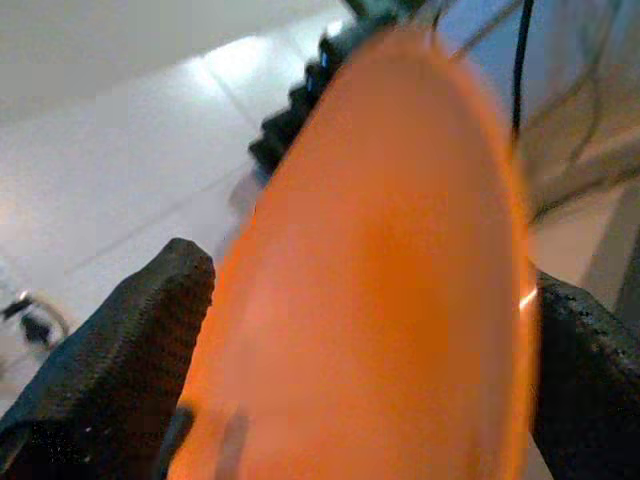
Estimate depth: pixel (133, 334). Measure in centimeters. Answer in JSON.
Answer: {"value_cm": 6.5}
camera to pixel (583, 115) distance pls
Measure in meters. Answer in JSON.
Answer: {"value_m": 0.381}
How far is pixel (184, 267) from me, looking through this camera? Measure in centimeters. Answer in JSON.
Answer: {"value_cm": 8.6}
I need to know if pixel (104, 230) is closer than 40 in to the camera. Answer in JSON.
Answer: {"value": true}
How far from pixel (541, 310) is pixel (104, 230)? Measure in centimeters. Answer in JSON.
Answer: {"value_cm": 80.2}
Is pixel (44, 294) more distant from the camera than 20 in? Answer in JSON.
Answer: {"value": true}
